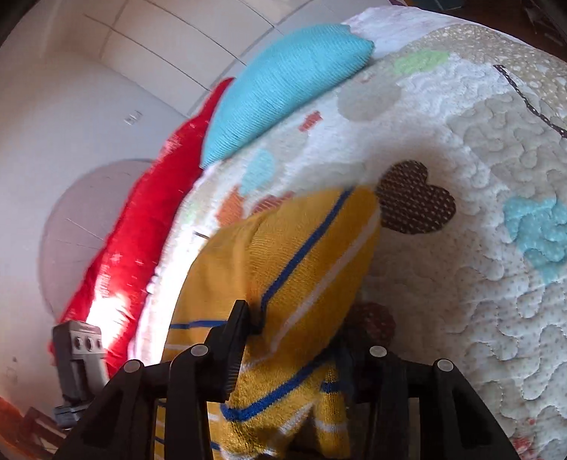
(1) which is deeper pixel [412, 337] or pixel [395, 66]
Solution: pixel [395, 66]
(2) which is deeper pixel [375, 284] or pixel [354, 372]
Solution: pixel [375, 284]
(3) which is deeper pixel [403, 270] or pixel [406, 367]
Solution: pixel [403, 270]
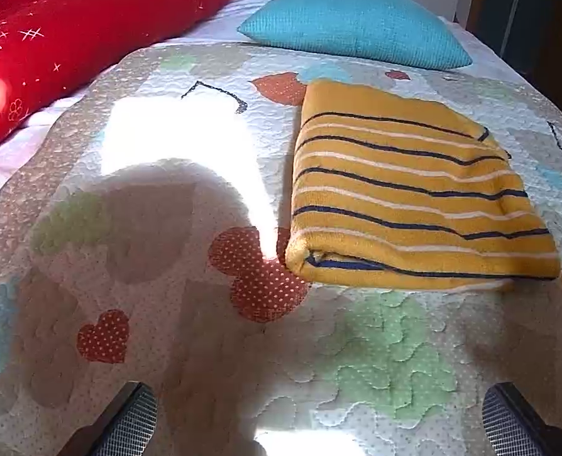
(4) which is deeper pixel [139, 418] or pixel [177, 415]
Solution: pixel [177, 415]
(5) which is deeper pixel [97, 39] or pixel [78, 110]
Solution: pixel [97, 39]
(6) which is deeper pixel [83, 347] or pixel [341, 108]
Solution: pixel [341, 108]
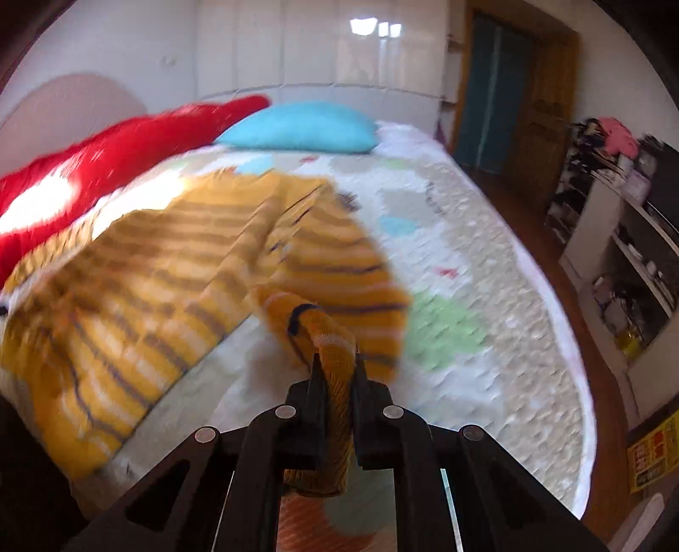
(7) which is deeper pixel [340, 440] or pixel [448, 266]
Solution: pixel [448, 266]
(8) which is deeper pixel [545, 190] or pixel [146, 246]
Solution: pixel [545, 190]
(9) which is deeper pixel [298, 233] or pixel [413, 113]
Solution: pixel [413, 113]
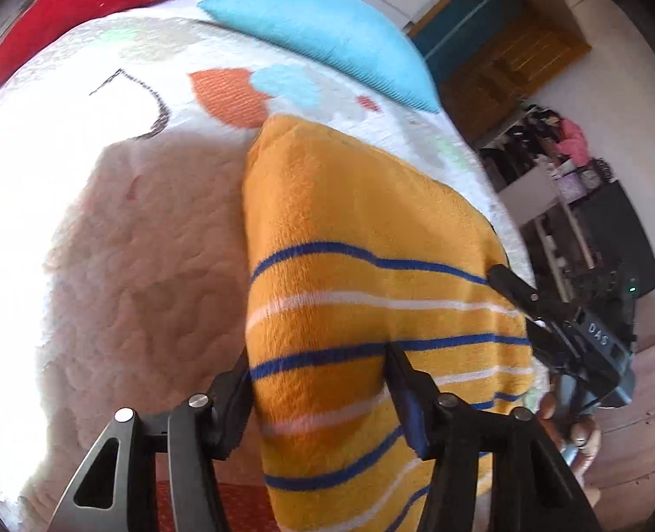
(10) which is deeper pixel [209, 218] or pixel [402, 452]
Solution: pixel [209, 218]
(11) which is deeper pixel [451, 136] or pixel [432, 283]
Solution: pixel [451, 136]
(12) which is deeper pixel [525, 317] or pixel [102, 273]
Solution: pixel [525, 317]
